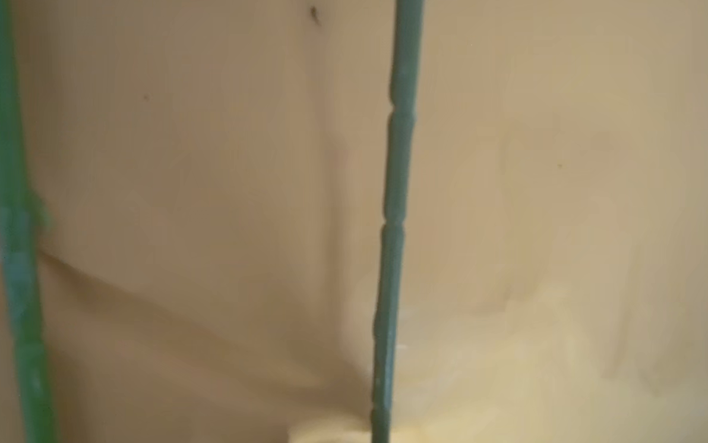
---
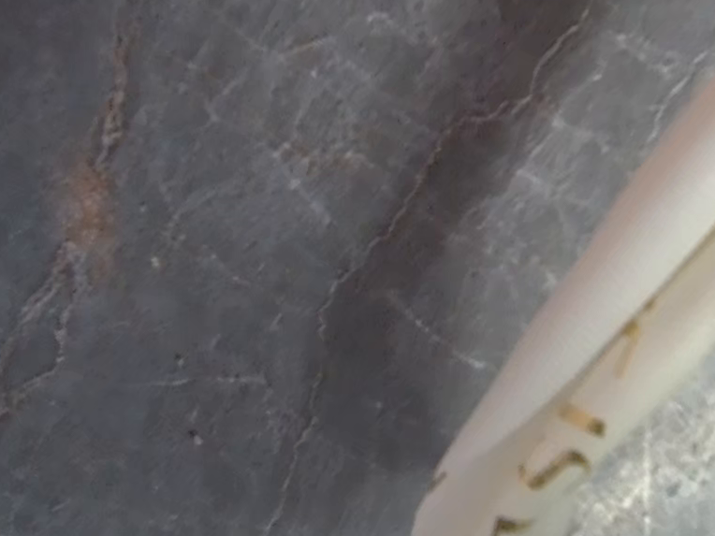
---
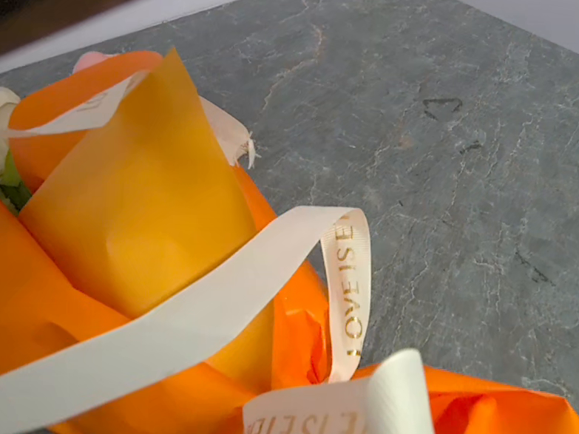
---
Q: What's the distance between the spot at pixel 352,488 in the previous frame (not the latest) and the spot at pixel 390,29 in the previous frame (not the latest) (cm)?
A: 8.1 centimetres
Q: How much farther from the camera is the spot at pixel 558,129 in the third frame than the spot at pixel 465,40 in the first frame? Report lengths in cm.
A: 36.1 centimetres
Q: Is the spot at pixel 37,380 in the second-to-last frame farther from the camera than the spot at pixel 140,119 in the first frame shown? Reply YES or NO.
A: YES
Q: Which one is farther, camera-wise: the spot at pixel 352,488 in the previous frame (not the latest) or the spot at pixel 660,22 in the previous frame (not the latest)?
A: the spot at pixel 352,488 in the previous frame (not the latest)
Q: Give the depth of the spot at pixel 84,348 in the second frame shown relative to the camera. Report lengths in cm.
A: 13.1 centimetres
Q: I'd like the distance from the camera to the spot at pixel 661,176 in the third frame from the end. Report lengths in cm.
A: 12.2 centimetres
